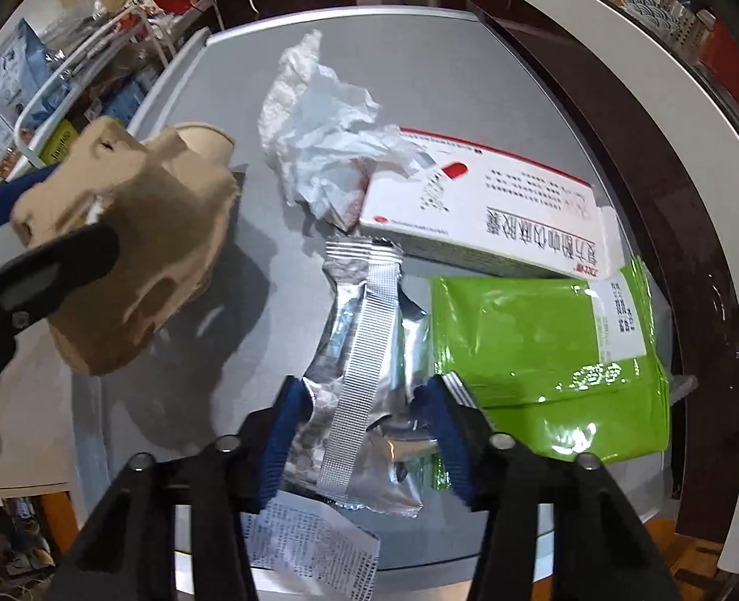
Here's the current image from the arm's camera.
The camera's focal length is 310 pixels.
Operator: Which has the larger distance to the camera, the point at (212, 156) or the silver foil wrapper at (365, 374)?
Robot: point at (212, 156)
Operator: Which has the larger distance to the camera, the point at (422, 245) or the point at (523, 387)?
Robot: point at (422, 245)
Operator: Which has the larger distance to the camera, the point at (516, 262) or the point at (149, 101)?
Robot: point at (149, 101)
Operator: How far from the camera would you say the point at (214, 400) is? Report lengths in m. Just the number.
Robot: 0.126
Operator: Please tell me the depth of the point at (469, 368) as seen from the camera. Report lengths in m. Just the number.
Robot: 0.118
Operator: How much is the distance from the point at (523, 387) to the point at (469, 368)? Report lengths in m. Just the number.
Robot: 0.024
